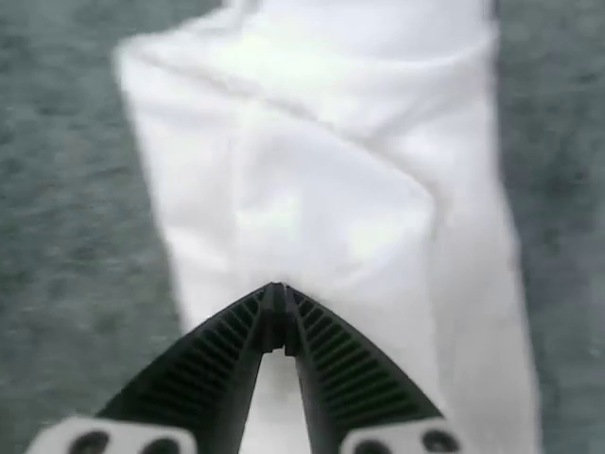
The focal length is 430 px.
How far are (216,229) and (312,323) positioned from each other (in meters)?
0.04

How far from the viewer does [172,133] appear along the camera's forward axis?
120mm

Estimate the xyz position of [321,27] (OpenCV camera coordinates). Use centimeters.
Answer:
(0.3, -5.5, 11.9)

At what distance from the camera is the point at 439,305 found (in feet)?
0.43

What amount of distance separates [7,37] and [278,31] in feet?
0.24

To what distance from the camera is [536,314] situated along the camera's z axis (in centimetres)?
14.9

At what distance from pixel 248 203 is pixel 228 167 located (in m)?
0.01

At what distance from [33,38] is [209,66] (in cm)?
4.7

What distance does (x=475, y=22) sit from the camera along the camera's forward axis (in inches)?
4.78

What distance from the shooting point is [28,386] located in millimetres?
140

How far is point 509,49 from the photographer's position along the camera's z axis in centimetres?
12.5

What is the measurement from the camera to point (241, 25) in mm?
118

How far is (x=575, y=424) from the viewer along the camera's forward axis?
0.537ft

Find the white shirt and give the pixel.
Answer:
(331, 170)

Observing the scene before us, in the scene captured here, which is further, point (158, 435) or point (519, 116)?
point (519, 116)

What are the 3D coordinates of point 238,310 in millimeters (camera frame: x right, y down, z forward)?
(-20, 23, 115)

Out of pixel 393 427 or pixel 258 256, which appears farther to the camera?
pixel 258 256
